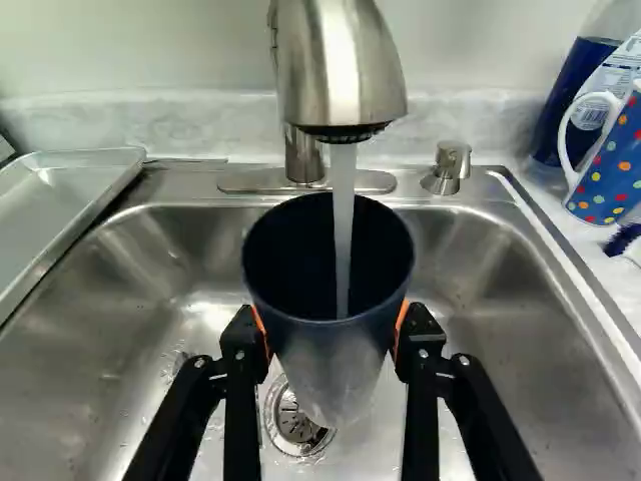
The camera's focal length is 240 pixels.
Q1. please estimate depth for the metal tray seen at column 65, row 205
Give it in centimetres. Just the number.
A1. 30.5

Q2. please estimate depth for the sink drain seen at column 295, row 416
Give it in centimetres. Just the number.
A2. 34.9

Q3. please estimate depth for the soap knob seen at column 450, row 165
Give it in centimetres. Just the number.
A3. 30.8

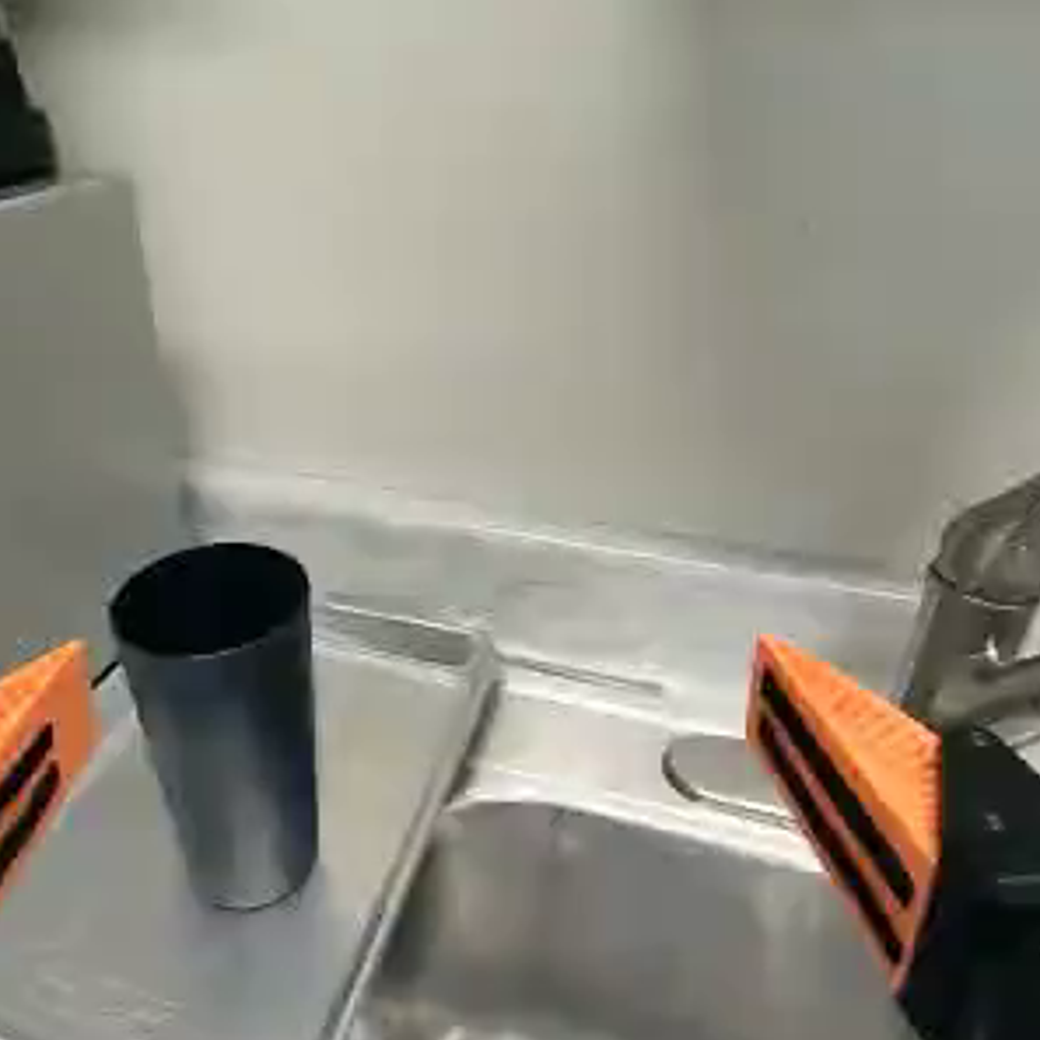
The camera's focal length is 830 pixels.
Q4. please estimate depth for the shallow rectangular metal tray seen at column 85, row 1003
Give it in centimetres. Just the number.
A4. 37.0

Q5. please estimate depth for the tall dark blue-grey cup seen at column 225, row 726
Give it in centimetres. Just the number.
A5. 35.2

